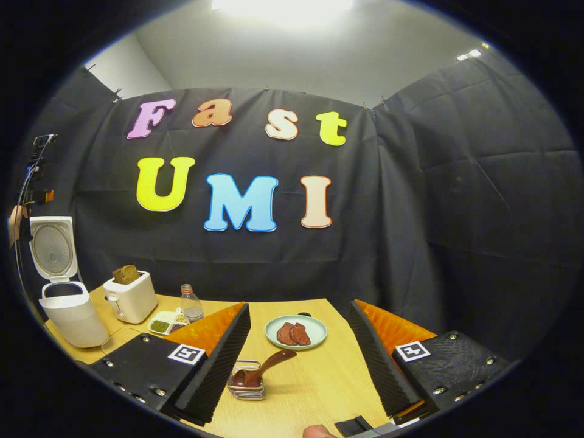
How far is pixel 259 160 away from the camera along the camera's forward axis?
939 mm

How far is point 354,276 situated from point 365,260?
10.8cm

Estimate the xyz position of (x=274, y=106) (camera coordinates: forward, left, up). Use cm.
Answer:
(99.5, 11.4, 77.2)

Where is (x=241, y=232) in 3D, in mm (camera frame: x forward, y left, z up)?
(886, 236, -71)

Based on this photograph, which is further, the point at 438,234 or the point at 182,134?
the point at 182,134

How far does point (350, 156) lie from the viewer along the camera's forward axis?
1043 millimetres

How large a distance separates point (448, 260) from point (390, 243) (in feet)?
1.017

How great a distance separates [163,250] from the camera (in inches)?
31.41

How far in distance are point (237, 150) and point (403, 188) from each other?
87.6 centimetres

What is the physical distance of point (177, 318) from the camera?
1.684 ft

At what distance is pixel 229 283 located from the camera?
85.1 centimetres

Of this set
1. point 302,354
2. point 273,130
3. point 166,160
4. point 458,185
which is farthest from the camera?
point 273,130

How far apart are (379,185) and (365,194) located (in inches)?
4.28

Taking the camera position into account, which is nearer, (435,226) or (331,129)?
(435,226)

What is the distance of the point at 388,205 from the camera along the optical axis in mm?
929

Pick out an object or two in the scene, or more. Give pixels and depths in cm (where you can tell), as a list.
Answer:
- white toaster (131,296)
- small bottle (191,303): 42.4 cm
- wire chopstick holder (247,391)
- dark wooden spoon (266,367): 24.1 cm
- pale green plate (296,332): 49.5 cm
- white rice cooker (72,311)

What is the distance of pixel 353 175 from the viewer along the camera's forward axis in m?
1.034

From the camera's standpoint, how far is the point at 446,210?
640 millimetres
